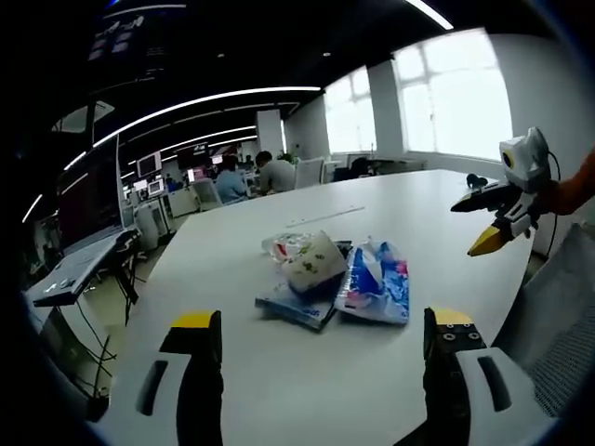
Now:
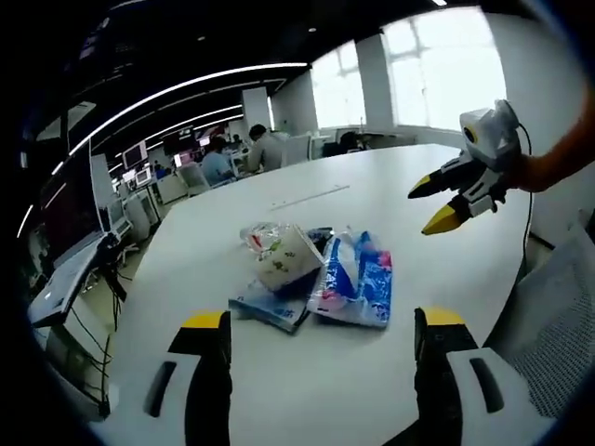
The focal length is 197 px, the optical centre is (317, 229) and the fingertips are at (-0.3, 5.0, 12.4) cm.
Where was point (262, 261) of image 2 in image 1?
[292, 263]
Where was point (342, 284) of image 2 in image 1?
[366, 285]
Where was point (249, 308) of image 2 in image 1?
[277, 307]
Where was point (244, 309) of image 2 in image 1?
[271, 308]
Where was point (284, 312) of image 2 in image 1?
[311, 312]
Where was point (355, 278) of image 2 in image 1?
[379, 278]
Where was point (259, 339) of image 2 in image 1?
[285, 337]
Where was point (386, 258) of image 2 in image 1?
[402, 267]
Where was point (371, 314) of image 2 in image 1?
[395, 310]
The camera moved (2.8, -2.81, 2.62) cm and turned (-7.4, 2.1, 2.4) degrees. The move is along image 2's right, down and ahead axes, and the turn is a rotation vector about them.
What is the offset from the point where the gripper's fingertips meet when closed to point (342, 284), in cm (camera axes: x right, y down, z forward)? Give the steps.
Match in image 1: (366, 285)
Lens distortion: small
Corrected for the turn = (366, 285) rotated by (7.4, -2.1, -2.4) degrees = (359, 256)
Parallax in y = 256 - 284 = -28 px
Pixels from centre = 256 - 229 = 27 px
Depth = (focal length × move down - pixels from centre × move ahead) / parallax = (197 × (-2.81) - 27 × 2.62) / (-28) = (-553.57 - 70.74) / (-28) = -624.31 / (-28) = 22.3 cm
Right of the camera ≈ 3.0 cm
Down from the camera ≈ 6.5 cm
From the fingertips = (right, down, depth) - fingertips = (3.0, 6.5, 22.3) - (-0.3, 5.0, 12.4) = (3.3, 1.5, 9.9) cm
Between the fingers? no
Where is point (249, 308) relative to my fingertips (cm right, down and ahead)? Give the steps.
Match in image 1: (277, 307)
Lens distortion: too large to triangulate
Depth by eye ≈ 23.5 cm
Right of the camera ≈ -8.9 cm
Down from the camera ≈ 10.6 cm
From the fingertips = (right, down, depth) - fingertips = (-8.9, 10.6, 23.5) - (-0.3, 5.0, 12.4) = (-8.6, 5.6, 11.1) cm
Between the fingers? no
